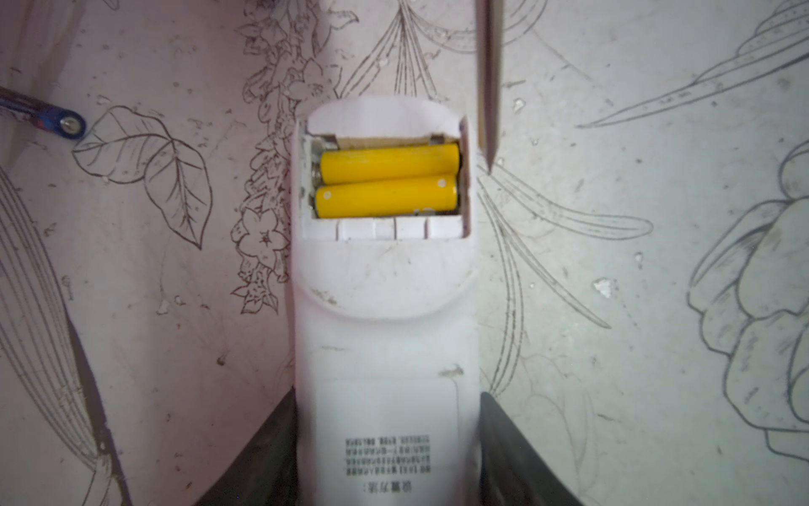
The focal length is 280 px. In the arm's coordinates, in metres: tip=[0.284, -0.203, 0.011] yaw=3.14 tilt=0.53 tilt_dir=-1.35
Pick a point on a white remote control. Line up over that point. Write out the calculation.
White remote control: at (384, 315)
Spot straight below the gripper: (386, 411)
Offset right in the picture: about 0.001 m
Offset up in the picture: about 0.032 m
Picture right, in the arm's axes = (cos(yaw), sin(yaw)) = (cos(3.14), sin(3.14)) = (-1.000, 0.002)
Picture up, in the arm's axes = (-sin(yaw), cos(yaw)) = (-0.002, -1.000)
Move = offset right * picture right + offset up * picture up = 0.001 * (-1.000, 0.002) + 0.032 * (-0.002, -1.000) = (-0.001, -0.032) m
Target = tip + move = (0.284, -0.203) + (-0.001, -0.032) = (0.283, -0.235) m
Length of the move = sqrt((-0.001)^2 + (-0.032)^2) = 0.032 m
Lined up before the move (within 0.02 m)? 0.032 >= 0.02, so no
